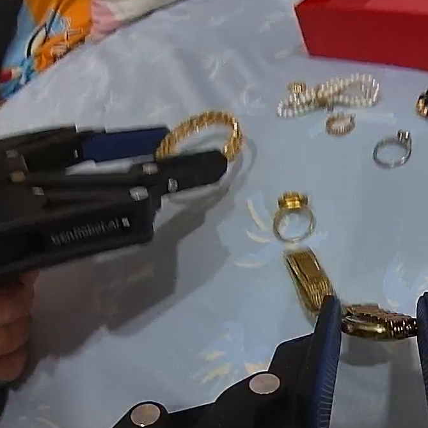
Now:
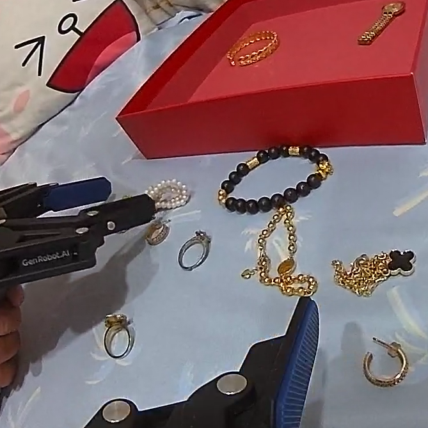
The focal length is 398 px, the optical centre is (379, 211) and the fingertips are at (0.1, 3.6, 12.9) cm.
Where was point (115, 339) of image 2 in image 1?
[286, 220]
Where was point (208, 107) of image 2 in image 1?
[400, 21]
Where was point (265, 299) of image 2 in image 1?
out of view
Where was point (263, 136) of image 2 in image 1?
out of view
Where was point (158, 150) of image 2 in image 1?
[331, 49]
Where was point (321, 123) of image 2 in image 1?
out of view
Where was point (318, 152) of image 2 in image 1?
out of view
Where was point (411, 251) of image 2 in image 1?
out of view
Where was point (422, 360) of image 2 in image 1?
out of view
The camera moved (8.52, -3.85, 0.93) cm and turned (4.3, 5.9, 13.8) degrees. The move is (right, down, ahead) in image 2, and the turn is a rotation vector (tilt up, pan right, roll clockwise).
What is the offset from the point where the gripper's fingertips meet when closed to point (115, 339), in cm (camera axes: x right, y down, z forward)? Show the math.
Match in image 1: (286, 220)
Lens distortion: too large to triangulate
Estimated depth: about 17.6 cm
Right of the camera: about -14.6 cm
Down from the camera: about 7.1 cm
Offset = (right, down, depth) - fingertips = (-14.6, 7.1, 17.6) - (0.1, 3.6, 12.9) = (-14.7, 3.5, 4.7) cm
Between the fingers? no
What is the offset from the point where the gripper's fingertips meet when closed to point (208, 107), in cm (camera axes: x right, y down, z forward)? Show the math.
Match in image 1: (400, 21)
Lens distortion: too large to triangulate
Estimated depth: about 23.6 cm
Right of the camera: about -11.2 cm
Down from the camera: about -6.8 cm
Offset = (right, down, depth) - fingertips = (-11.2, -6.8, 23.6) - (0.1, 3.6, 12.9) = (-11.3, -10.4, 10.7) cm
Between the fingers? no
